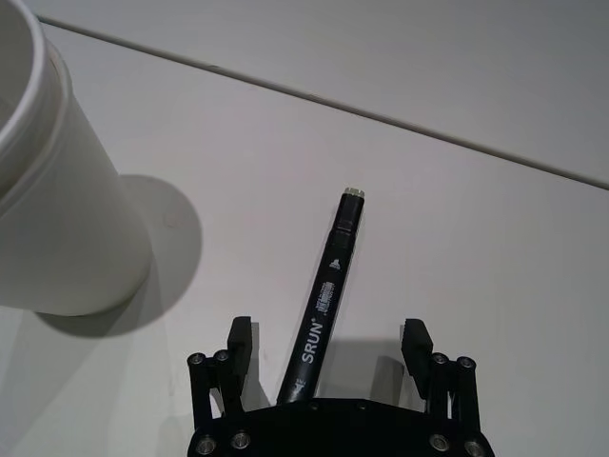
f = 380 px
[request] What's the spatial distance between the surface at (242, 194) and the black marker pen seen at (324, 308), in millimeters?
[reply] About 89 millimeters
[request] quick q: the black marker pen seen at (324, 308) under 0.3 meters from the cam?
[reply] Yep
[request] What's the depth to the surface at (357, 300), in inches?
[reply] About 8.0 inches
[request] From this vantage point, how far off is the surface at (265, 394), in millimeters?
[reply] About 181 millimeters
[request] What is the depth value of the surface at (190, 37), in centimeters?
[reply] About 28.6 centimeters
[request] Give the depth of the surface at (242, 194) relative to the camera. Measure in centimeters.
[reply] About 23.0 centimeters
